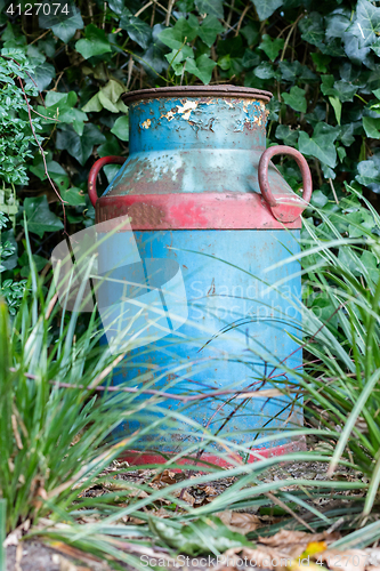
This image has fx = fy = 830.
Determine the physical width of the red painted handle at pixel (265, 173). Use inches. Around 3.5 in across.
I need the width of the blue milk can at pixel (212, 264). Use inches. 12.1 in wide.
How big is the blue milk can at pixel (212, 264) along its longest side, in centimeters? About 58.6 cm, I think.
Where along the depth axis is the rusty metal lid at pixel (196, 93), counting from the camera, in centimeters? Depth: 131.7 cm.
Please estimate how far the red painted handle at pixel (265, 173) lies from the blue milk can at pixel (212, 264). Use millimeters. That's roughly 162 mm.
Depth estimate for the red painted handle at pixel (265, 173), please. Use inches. Approximately 50.3 in.
